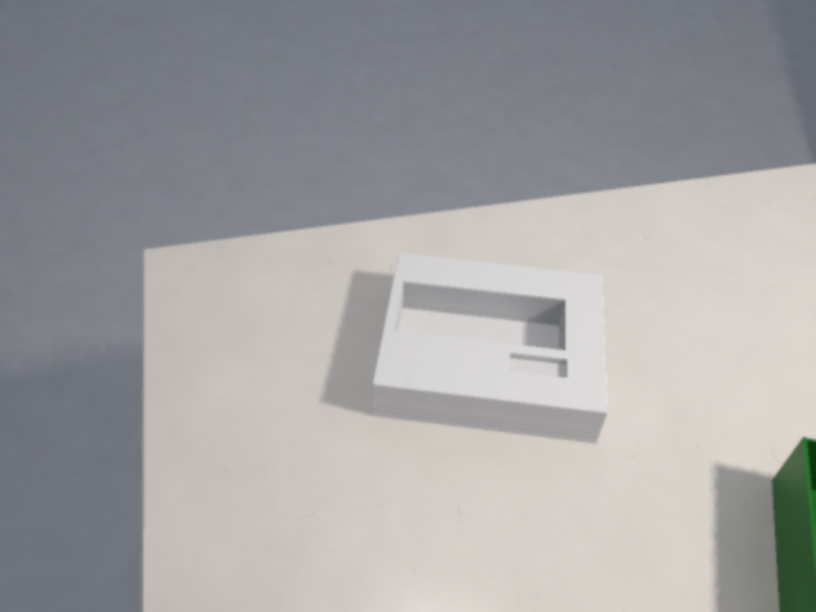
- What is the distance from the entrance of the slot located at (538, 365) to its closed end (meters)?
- 0.007 m.
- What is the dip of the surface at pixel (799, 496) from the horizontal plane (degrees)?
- 90 deg.
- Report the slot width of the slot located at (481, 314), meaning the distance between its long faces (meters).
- 0.053 m.
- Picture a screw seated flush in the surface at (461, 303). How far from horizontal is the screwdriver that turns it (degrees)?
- 0 deg.
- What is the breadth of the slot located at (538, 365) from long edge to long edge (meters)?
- 0.018 m.
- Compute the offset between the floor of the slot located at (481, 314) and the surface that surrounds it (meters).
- 0.033 m.
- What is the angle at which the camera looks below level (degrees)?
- 48 deg.
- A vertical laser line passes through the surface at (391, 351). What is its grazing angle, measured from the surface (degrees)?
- 90 deg.
